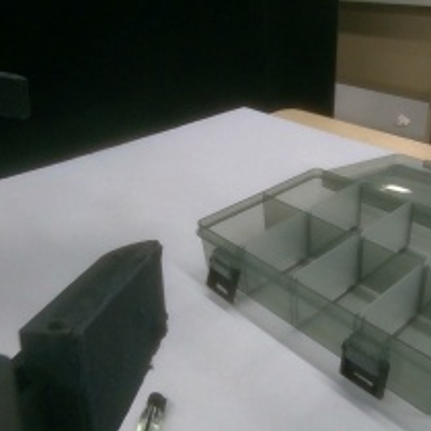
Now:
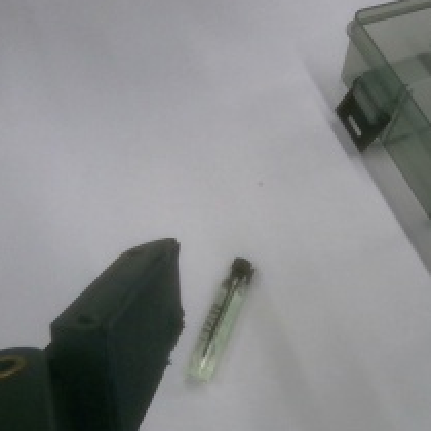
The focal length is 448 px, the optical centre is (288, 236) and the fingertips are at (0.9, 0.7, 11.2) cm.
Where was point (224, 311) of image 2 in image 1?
out of view
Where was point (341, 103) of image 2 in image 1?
[208, 278]
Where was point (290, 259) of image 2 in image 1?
[194, 386]
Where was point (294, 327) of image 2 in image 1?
[209, 430]
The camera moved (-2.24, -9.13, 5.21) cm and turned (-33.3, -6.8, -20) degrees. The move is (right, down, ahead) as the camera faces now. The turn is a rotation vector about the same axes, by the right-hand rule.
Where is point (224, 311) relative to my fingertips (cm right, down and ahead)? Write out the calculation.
In image 1: out of view, so can't triangulate
Depth by eye ≈ 18.5 cm
Right of the camera = (x - centre x) × depth / focal length = (224 - 288) × 18.5 / 448 = -2.6 cm
Down from the camera = (y - centre y) × depth / focal length = (311 - 236) × 18.5 / 448 = 3.1 cm
Offset = (right, down, depth) - fingertips = (-2.6, 3.1, 18.5) - (0.9, 0.7, 11.2) = (-3.5, 2.4, 7.3) cm
Is that point where the fingertips would close? no
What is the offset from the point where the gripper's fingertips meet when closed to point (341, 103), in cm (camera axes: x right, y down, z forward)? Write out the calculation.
In image 1: (208, 278)
Lens distortion: small
Corrected for the turn = (208, 278) rotated by (33.3, 6.8, 20) degrees = (295, -21)
Disparity in y = -21 - 103 = -124 px
Pixels from centre = -21 - 236 = -257 px
Depth = (focal length × move down - pixels from centre × move ahead) / disparity = (448 × (-9.13) - (-257) × 5.21) / (-124) = (-4090.24 - (-1338.97)) / (-124) = -2751.27 / (-124) = 22.2 cm
Right of the camera = (x - centre x) × depth / focal length = (341 - 288) × 22.2 / 448 = 2.6 cm
Down from the camera = (y - centre y) × depth / focal length = (103 - 236) × 22.2 / 448 = -6.6 cm
Offset = (right, down, depth) - fingertips = (2.6, -6.6, 22.2) - (0.9, 0.7, 11.2) = (1.7, -7.3, 11.0) cm
Is that point where the fingertips would close? no
